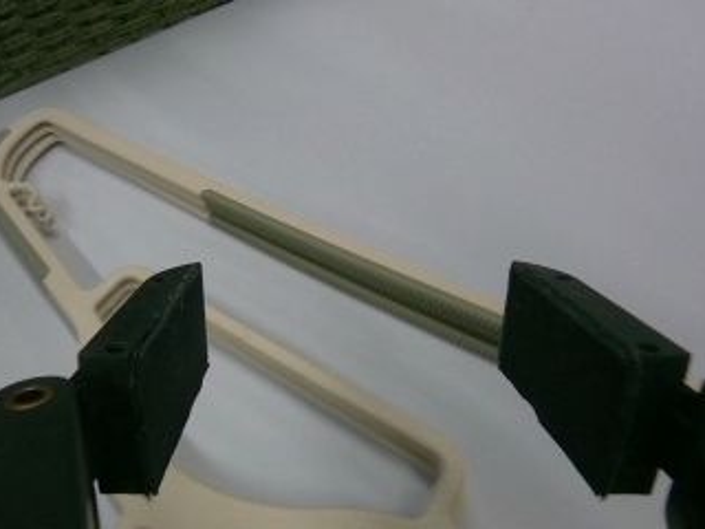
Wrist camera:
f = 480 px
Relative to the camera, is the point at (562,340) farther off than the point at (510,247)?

No

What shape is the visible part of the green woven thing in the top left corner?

Roughly a triangle

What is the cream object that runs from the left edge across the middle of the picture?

It is a plastic clothes hanger.

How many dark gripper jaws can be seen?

Two

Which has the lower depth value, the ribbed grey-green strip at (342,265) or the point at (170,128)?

The ribbed grey-green strip at (342,265)

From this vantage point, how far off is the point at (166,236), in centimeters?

~22.3 centimeters

